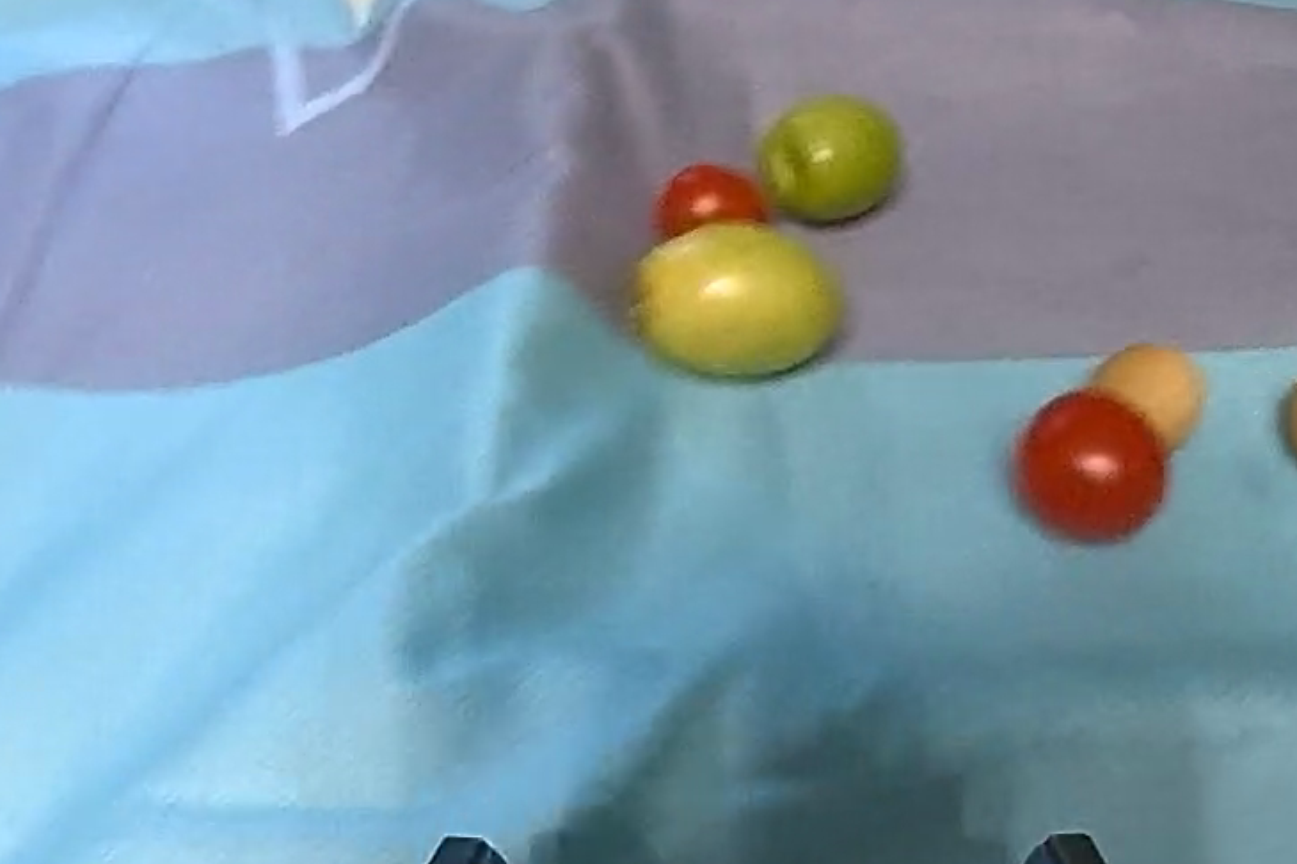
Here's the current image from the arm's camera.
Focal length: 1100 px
How much jaw opening does the green fruit at <729, 297> require?
[A] 4.6 cm
[B] 2.2 cm
A
how far away is the green fruit at <729, 297> from the camera in this shot
[A] 15.8 cm
[B] 22.7 cm
B
